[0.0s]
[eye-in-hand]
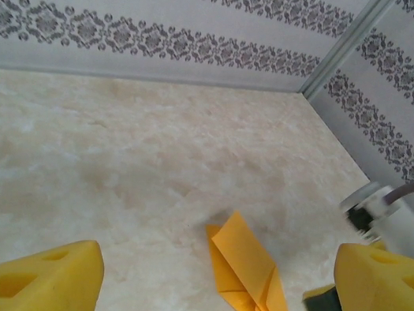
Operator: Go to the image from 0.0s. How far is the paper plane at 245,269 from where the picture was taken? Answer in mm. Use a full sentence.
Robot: From the look of it, the paper plane at 245,269 is 399 mm from the camera.
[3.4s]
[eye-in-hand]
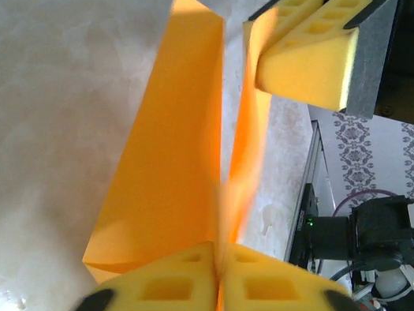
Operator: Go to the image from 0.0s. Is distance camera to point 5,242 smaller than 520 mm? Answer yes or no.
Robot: yes
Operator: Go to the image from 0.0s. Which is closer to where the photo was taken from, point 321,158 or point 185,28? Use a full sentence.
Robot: For point 321,158 versus point 185,28, closer to the camera is point 185,28.
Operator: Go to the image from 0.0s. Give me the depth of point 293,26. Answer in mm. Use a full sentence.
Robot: The z-distance from the camera to point 293,26 is 700 mm.
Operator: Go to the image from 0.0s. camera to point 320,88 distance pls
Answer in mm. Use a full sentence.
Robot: The z-distance from the camera to point 320,88 is 892 mm.
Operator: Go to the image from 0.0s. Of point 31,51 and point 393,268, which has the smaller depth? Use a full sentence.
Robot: Out of point 31,51 and point 393,268, closest to the camera is point 393,268.
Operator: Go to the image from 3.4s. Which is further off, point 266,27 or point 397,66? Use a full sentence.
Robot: Of point 266,27 and point 397,66, the more remote from the camera is point 397,66.
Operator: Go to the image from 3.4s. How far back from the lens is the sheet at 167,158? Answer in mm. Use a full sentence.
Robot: The sheet at 167,158 appears at a camera distance of 117 mm.
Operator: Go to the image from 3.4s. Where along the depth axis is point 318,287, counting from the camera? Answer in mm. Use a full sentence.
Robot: Along the camera's viewing axis, point 318,287 is 66 mm out.
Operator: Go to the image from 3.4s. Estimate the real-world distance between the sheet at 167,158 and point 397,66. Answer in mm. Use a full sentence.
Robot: The distance separating the sheet at 167,158 and point 397,66 is roughly 127 mm.
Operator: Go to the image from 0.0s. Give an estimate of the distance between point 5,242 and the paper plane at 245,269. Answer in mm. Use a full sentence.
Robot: From point 5,242 to the paper plane at 245,269 it is 275 mm.
